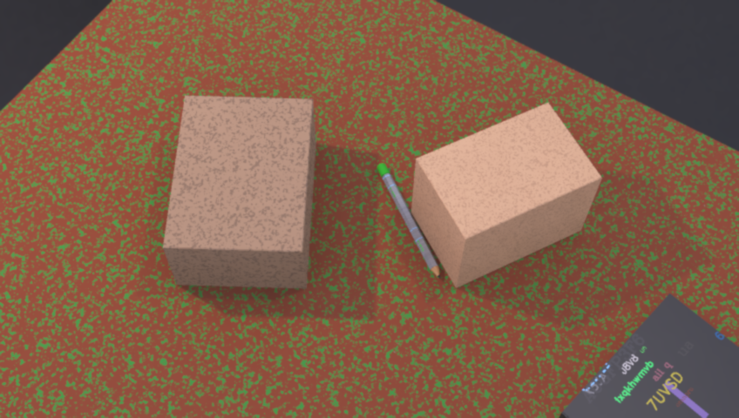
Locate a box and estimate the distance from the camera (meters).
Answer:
(242, 192), 0.870 meters

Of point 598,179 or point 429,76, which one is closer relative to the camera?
point 598,179

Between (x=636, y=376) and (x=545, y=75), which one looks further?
(x=545, y=75)

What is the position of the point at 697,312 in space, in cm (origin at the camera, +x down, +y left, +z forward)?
(9.2, -29.2, 89.9)

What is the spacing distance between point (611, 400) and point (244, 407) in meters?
0.307

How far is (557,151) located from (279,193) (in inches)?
9.52

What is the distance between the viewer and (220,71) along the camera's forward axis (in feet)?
3.366

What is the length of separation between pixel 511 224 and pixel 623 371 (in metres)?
0.157

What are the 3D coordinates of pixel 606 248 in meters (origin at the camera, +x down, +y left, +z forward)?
(0.037, -0.218, 0.930)

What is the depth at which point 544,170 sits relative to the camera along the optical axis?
85.8 cm

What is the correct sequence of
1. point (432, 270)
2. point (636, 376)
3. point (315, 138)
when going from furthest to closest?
point (315, 138) → point (432, 270) → point (636, 376)

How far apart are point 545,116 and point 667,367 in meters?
0.239

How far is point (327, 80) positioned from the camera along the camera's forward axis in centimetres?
102.1

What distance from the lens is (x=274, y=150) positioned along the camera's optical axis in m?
0.892

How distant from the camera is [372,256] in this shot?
0.924 m

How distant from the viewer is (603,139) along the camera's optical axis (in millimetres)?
989

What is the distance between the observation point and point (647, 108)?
1.007 m

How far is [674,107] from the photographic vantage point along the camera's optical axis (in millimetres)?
1887
